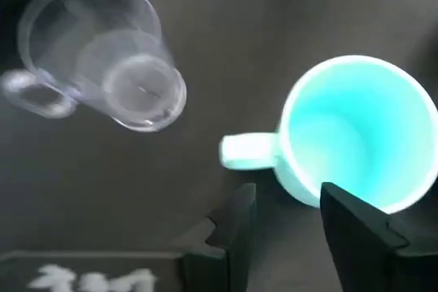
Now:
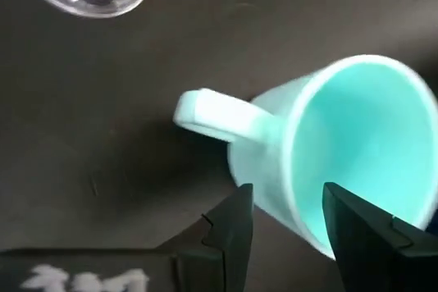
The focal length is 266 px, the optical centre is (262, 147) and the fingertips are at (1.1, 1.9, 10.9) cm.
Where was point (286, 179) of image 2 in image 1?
[302, 182]
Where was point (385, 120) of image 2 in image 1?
[385, 110]
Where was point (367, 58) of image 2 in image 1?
[336, 60]
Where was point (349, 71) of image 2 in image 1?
[325, 75]
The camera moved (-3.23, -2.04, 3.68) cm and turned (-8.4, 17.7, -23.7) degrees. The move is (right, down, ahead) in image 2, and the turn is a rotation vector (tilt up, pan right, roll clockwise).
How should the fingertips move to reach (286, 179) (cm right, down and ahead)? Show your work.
In image 1: (302, 182)
Lens distortion: small
With the camera's turn undone = (302, 182) rotated by (8.4, -17.7, 23.7) degrees = (212, 140)
Parallax in x = 212 - 286 = -74 px
Pixels from centre = 212 - 262 = -50 px
Depth = (focal length * move right - pixels from centre * move ahead) / parallax = (266 * (-3.23) - (-50) * 3.68) / (-74) = (-859.18 - (-184)) / (-74) = -675.18 / (-74) = 9.1 cm
Right of the camera = (x - centre x) * depth / focal length = (286 - 262) * 9.1 / 266 = 0.8 cm
Down from the camera = (y - centre y) * depth / focal length = (179 - 147) * 9.1 / 266 = 1.1 cm
From the fingertips = (right, down, depth) - fingertips = (0.8, 1.1, 9.1) - (1.1, 1.9, 10.9) = (-0.3, -0.8, -1.8) cm
Between the fingers? maybe
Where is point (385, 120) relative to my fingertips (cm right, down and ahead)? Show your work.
In image 1: (385, 110)
Lens distortion: small
With the camera's turn undone = (385, 110) rotated by (8.4, -17.7, 23.7) degrees = (310, 109)
Parallax in x = 310 - 385 = -75 px
Pixels from centre = 310 - 262 = 48 px
Depth = (focal length * move right - pixels from centre * move ahead) / parallax = (266 * (-3.23) - 48 * 3.68) / (-75) = (-859.18 - 176.64) / (-75) = -1035.82 / (-75) = 13.8 cm
Right of the camera = (x - centre x) * depth / focal length = (385 - 262) * 13.8 / 266 = 6.4 cm
Down from the camera = (y - centre y) * depth / focal length = (120 - 147) * 13.8 / 266 = -1.4 cm
From the fingertips = (right, down, depth) - fingertips = (6.4, -1.4, 13.8) - (1.1, 1.9, 10.9) = (5.3, -3.3, 2.9) cm
Between the fingers? no
